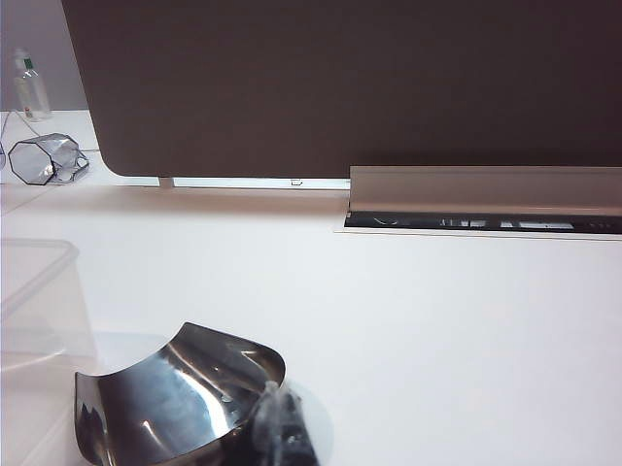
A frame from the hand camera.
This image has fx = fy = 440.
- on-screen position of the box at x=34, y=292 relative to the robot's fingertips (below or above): above
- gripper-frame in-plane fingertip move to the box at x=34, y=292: 190 mm to the left / 115 mm down
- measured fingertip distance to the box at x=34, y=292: 281 mm
